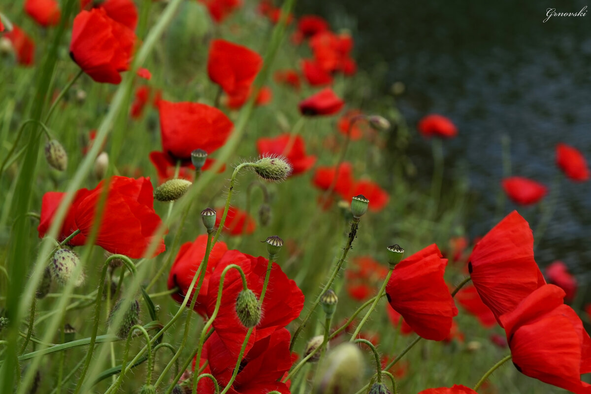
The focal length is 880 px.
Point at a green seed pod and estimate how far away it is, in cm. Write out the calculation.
Pixel: (171, 190)
Edge pixels: (153, 196), (190, 183)
Size in the image = √((190 - 153)² + (196 - 183)²) = 39 px
Real size ≈ 2.1 cm
Distance = focal length × real size / size in the image = 880 × 2.1 / 39 = 47.4 cm
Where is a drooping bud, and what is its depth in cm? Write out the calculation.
Pixel: (272, 168)
Edge pixels: (251, 165), (291, 169)
Size in the image = √((291 - 251)² + (169 - 165)²) = 40 px
Real size ≈ 1.9 cm
Distance = focal length × real size / size in the image = 880 × 1.9 / 40 = 41.8 cm
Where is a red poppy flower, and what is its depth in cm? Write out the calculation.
Pixel: (505, 265)
Edge pixels: (497, 320), (514, 210)
Size in the image = √((514 - 497)² + (320 - 210)²) = 111 px
Real size ≈ 5.9 cm
Distance = focal length × real size / size in the image = 880 × 5.9 / 111 = 46.8 cm
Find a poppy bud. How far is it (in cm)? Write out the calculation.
Pixel: (126, 317)
Edge pixels: (119, 338), (132, 300)
Size in the image = √((132 - 119)² + (338 - 300)²) = 40 px
Real size ≈ 1.9 cm
Distance = focal length × real size / size in the image = 880 × 1.9 / 40 = 41.8 cm
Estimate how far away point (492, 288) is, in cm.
47.0
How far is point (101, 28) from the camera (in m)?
0.547
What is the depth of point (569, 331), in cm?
42.8
